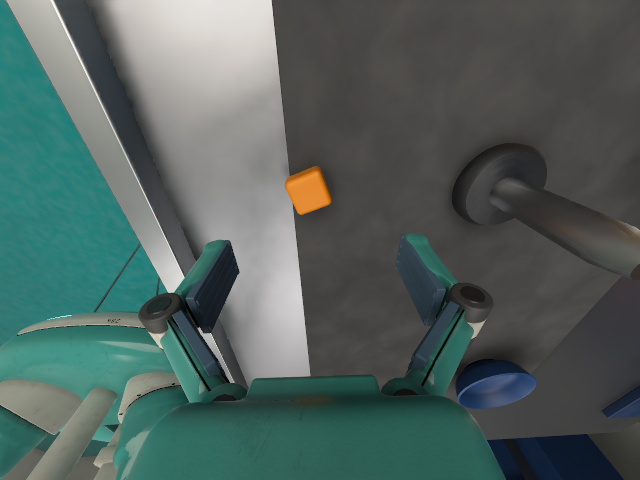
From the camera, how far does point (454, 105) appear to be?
0.530ft

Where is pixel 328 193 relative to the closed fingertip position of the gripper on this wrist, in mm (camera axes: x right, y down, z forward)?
(9, -44, 41)

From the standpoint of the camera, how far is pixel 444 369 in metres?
0.07

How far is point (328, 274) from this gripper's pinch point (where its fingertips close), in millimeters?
112

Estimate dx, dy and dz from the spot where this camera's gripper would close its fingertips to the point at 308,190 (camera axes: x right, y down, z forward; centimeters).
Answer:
(-0.7, -4.5, 3.7)

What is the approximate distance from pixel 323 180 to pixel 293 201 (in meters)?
0.03

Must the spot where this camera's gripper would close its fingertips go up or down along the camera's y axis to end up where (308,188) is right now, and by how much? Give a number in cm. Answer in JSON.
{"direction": "up", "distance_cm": 4.7}

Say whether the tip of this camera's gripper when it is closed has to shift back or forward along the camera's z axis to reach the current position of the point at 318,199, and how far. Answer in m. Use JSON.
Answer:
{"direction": "forward", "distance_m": 0.041}

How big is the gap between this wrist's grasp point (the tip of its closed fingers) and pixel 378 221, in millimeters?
97

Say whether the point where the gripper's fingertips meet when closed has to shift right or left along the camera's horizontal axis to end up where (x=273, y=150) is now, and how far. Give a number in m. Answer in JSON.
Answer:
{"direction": "left", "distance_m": 0.034}

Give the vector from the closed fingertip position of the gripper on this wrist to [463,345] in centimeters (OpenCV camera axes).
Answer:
(5.3, 3.0, -5.5)

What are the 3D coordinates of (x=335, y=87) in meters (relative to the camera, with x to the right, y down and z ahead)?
(0.010, -0.102, 0.153)

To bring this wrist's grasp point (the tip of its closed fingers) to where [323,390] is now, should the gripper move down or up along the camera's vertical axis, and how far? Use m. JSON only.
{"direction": "down", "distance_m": 0.029}

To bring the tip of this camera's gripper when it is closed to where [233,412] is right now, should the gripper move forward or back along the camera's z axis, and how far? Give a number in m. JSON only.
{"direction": "back", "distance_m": 0.088}

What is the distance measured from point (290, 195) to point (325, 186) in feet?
0.09

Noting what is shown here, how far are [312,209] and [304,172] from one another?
0.095 ft

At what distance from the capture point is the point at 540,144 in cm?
17.9

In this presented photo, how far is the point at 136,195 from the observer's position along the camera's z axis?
0.554 ft

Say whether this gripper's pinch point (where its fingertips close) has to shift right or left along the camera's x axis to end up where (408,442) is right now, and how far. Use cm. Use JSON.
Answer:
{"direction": "right", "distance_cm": 1.9}

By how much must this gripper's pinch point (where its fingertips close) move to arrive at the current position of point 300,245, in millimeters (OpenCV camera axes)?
(-17, -2, 86)
